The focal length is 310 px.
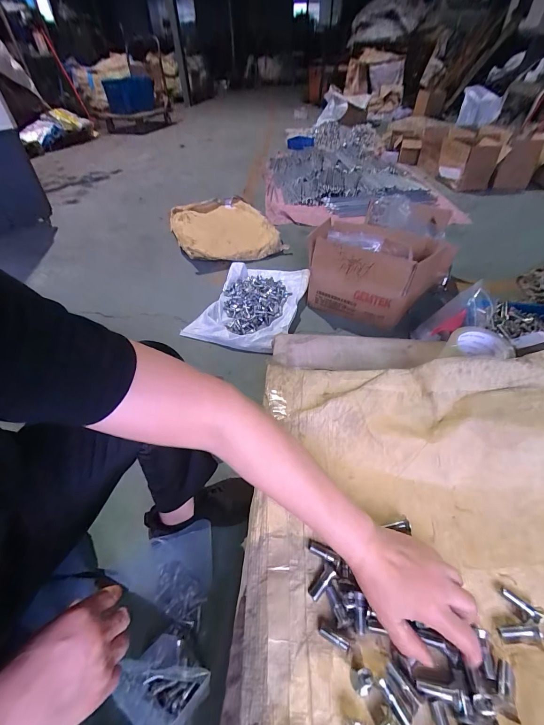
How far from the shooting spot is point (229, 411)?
27.3cm

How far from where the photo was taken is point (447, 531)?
1.241 ft

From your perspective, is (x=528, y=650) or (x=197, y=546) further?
(x=197, y=546)

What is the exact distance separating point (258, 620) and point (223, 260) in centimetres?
141.1

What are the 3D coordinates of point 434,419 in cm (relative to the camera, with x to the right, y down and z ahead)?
(23.7, 8.3, 44.6)

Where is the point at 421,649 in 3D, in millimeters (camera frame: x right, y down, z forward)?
(138, 265, 282)

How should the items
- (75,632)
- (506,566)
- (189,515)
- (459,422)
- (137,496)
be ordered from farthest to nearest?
1. (137,496)
2. (189,515)
3. (459,422)
4. (506,566)
5. (75,632)

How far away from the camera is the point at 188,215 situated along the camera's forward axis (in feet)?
6.37

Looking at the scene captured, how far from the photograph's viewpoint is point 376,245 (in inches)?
44.35

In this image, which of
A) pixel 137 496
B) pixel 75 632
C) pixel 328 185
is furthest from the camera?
pixel 328 185

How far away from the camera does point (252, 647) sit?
291 mm

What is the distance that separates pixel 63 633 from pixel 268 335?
878mm

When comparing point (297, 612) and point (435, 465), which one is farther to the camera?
point (435, 465)

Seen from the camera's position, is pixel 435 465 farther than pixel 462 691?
Yes

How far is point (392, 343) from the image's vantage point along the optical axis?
607 mm

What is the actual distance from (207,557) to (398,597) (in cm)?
44.6

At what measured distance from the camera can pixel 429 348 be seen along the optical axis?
1.951 ft

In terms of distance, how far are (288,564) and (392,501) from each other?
0.16 m

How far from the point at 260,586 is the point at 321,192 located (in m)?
2.34

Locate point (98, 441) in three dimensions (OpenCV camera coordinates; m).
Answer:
(-0.238, 0.108, 0.418)

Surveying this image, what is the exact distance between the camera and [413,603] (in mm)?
284

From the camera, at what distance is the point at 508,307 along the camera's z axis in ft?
3.30

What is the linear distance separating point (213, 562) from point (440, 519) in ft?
1.49
